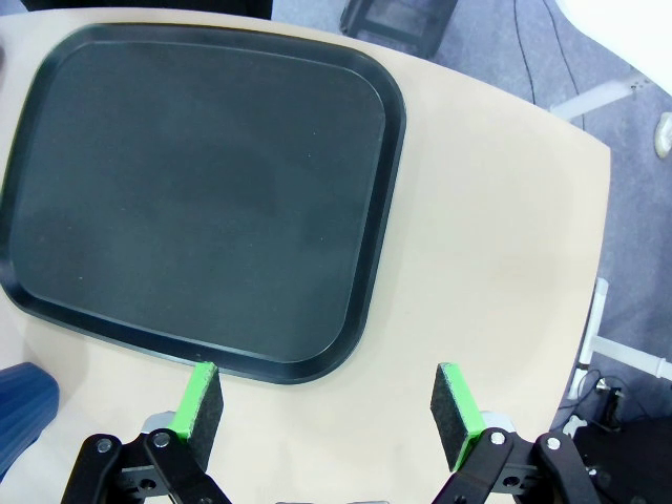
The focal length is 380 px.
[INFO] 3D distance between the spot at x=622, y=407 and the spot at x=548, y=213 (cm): 159.1
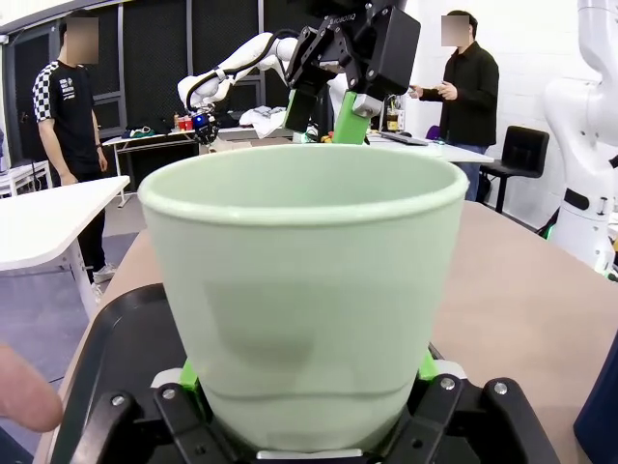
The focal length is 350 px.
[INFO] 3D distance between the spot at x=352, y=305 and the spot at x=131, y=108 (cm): 453.8
